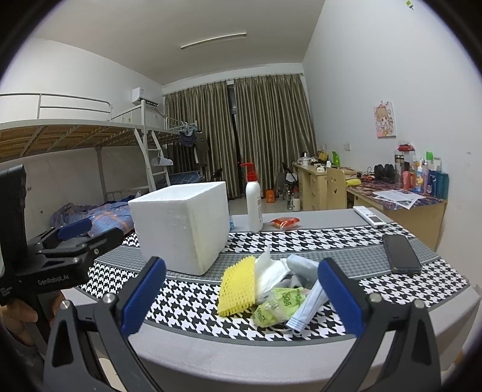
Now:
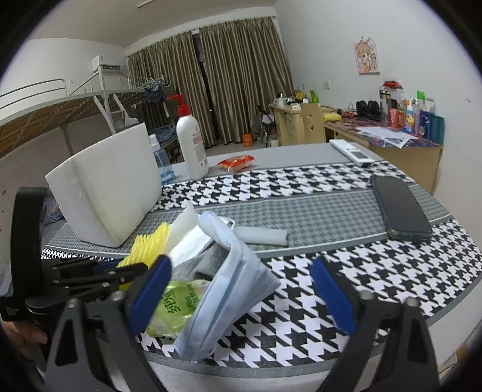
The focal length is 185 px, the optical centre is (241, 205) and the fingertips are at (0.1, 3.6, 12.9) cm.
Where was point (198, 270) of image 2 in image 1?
[294, 284]
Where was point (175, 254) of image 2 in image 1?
[262, 281]
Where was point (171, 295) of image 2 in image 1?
[287, 295]
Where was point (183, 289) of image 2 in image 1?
[294, 292]
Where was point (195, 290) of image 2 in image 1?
[300, 292]
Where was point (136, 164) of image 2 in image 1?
[219, 213]
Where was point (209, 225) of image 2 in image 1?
[302, 260]
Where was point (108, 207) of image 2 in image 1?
[202, 243]
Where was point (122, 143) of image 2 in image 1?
[215, 194]
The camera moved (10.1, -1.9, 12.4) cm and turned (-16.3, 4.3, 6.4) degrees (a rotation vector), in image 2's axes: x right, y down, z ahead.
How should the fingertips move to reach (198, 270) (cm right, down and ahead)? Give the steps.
In image 1: (294, 284)
Lens distortion: too large to triangulate
Estimated depth ≈ 14.1 cm
Right of the camera ≈ -3.5 cm
Down from the camera ≈ 5.2 cm
From the fingertips = (right, down, depth) - fingertips = (-3.5, 5.2, 14.1) - (0.1, 3.6, 12.9) = (-3.6, 1.6, 1.2) cm
Between the fingers? no
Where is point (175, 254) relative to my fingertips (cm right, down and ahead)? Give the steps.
In image 1: (262, 281)
Lens distortion: too large to triangulate
Estimated depth ≈ 20.2 cm
Right of the camera ≈ -7.8 cm
Down from the camera ≈ 5.7 cm
From the fingertips = (right, down, depth) - fingertips = (-7.8, 5.7, 20.2) - (0.1, 3.6, 12.9) = (-7.9, 2.1, 7.3) cm
Between the fingers? no
